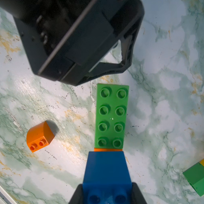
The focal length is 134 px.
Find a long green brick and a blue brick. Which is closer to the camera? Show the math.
Long green brick: at (111, 116), depth ≈ 12.8 cm
Blue brick: at (106, 174), depth ≈ 9.0 cm
Compare the depths: 9.0 < 12.8
Closer: blue brick
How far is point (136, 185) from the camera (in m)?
0.089
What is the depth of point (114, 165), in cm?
10.0
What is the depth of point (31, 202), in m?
0.270
